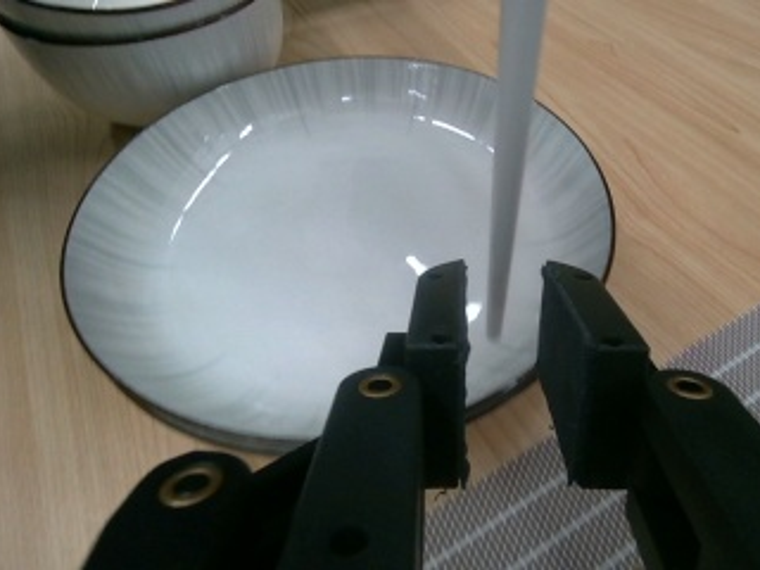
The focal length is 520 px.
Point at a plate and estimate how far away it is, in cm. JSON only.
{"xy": [245, 238], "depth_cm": 20.0}
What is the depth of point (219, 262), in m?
0.192
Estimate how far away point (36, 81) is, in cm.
28.6
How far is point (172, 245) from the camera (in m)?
0.191
